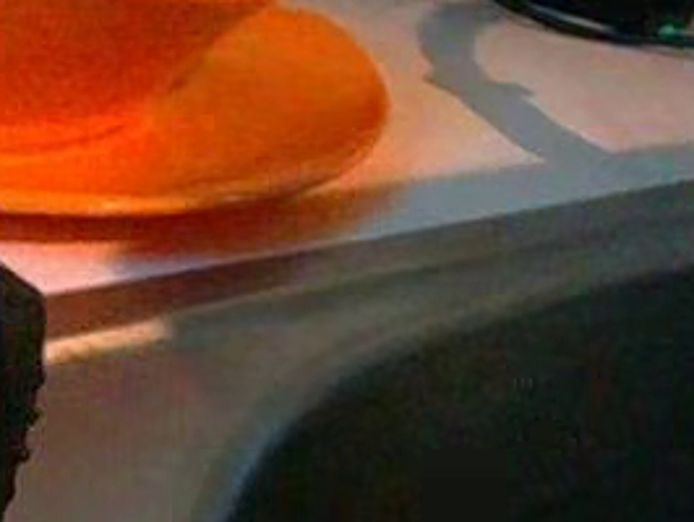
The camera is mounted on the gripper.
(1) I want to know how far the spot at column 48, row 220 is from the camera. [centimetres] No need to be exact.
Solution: Close to 25 centimetres.
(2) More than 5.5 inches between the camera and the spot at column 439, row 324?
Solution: Yes
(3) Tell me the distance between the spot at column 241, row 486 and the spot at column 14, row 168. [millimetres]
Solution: Roughly 113 millimetres in a straight line.
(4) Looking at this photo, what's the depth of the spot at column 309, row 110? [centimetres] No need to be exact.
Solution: Depth: 32 centimetres.
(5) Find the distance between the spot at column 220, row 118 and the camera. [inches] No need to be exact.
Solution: About 12 inches.
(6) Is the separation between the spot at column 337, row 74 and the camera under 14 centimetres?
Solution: No
